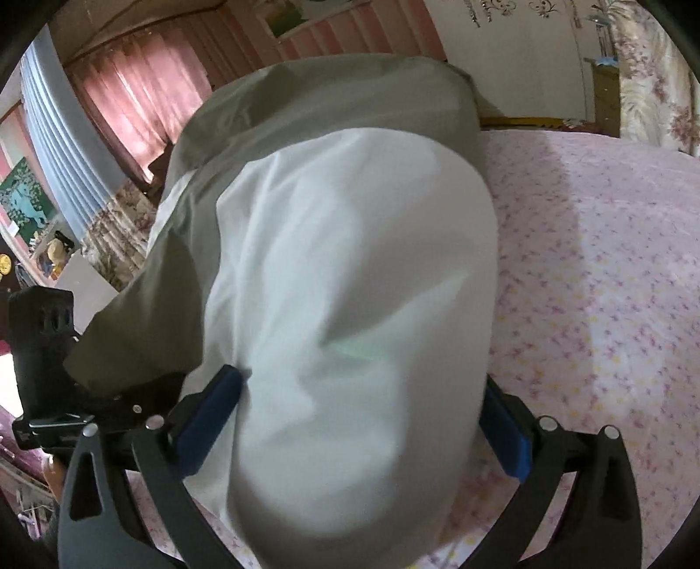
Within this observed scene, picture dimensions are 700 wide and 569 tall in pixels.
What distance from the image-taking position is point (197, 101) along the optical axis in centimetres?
193.2

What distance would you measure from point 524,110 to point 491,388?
8.374ft

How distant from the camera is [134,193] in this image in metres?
0.848

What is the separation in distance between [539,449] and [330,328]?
0.239 ft

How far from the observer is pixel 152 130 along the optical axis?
5.338 ft

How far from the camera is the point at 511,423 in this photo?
0.064 meters

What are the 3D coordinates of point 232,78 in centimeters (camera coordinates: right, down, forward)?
(-139.9, -247.9, 222.5)

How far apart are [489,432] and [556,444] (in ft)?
0.093

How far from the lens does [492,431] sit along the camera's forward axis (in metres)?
0.073

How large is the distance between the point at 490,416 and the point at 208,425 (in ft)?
0.315

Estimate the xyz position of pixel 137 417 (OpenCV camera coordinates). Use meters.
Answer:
(-0.109, 0.066, 0.092)

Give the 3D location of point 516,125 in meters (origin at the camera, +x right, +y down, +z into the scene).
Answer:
(1.432, -1.399, 1.674)

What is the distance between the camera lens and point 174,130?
1819 millimetres

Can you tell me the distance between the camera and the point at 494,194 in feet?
0.531

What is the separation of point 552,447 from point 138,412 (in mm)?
171

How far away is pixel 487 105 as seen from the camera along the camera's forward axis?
5.501 feet

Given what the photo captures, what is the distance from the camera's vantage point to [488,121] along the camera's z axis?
178.8 cm

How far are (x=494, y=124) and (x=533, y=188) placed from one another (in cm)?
239.3
